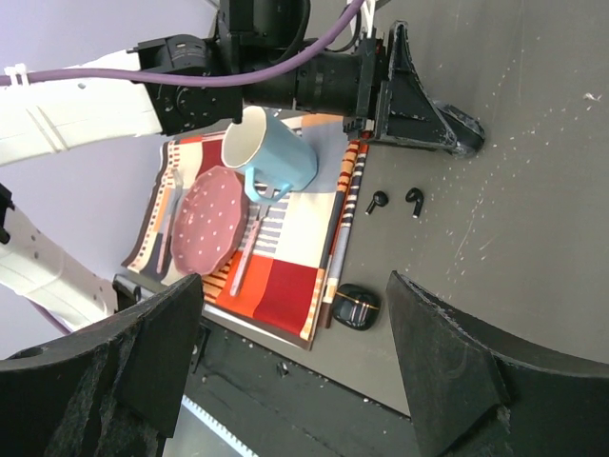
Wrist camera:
What is the Euclidean distance from the gripper fingertips to the black hook-curved earbud at (415, 195)? Report lengths in inches. Leave out the unit. 10.9
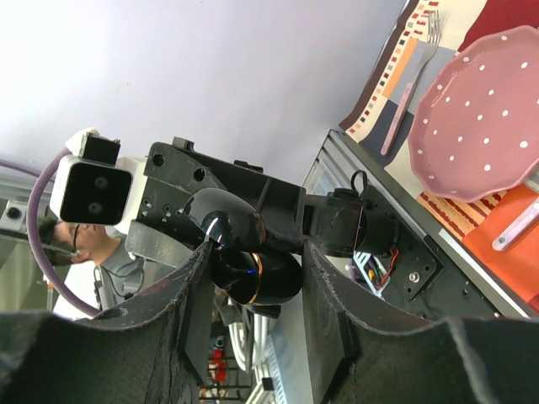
What is the Euclidean distance from the gripper fingertips to the pink dotted plate at (474, 136)? Report lengths in inches. Leave out the unit. 14.0
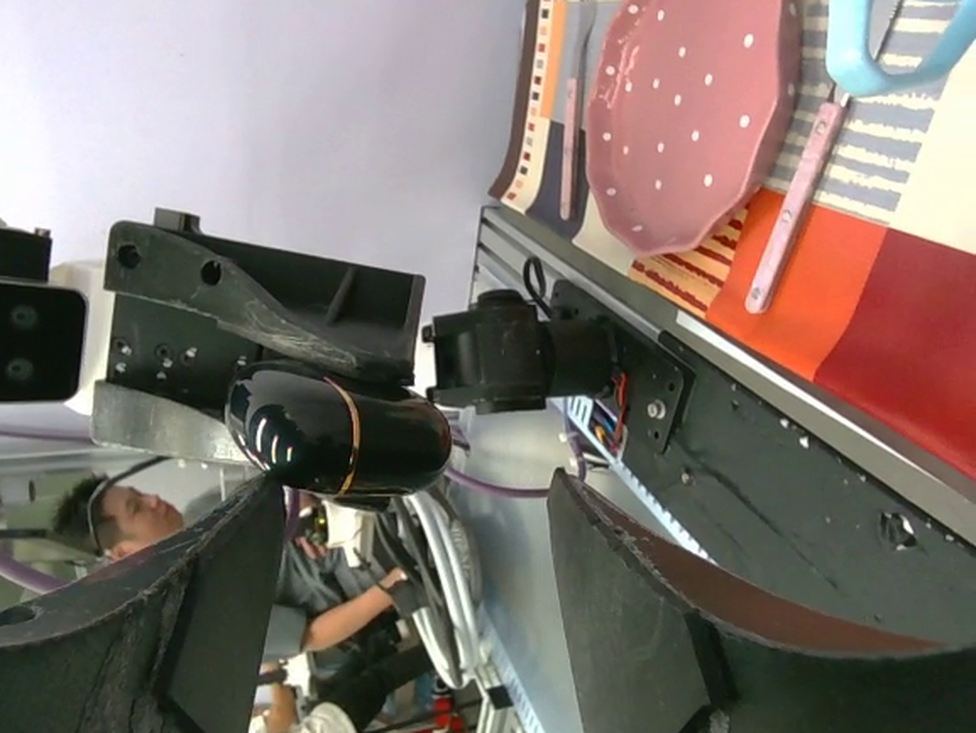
What is the Euclidean distance from the gripper fingertips to the pink dotted plate at (692, 102)? Report lengths in inches. Leave out the unit. 15.1
